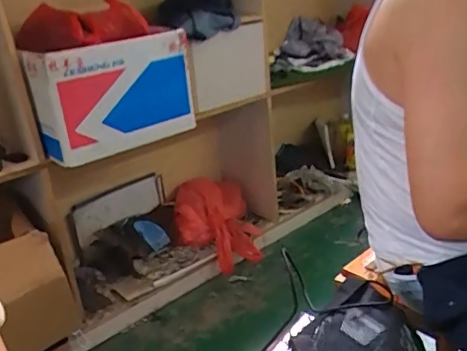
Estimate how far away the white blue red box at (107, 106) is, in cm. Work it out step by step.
Edge pixels: (35, 109), (190, 87)
Actual size: about 38.1 cm
Size in the image = sqrt((190 - 35)^2 + (109 - 87)^2) = 157 px
Focal length: about 490 px
Distance from the camera = focal length * actual size / size in the image = 490 * 38.1 / 157 = 118.9 cm
